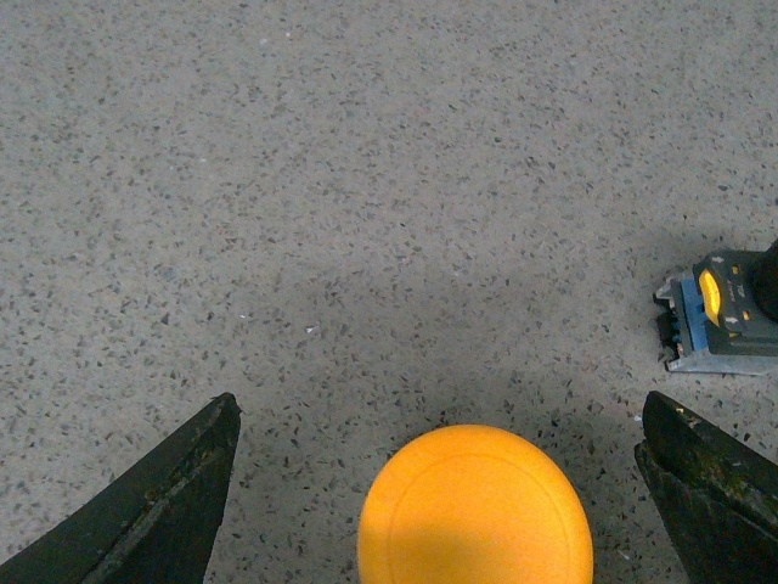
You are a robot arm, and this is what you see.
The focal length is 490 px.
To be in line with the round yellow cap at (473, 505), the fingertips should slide 0.5 cm right.
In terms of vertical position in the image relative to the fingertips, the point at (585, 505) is further down.
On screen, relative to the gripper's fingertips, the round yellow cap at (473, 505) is lower.
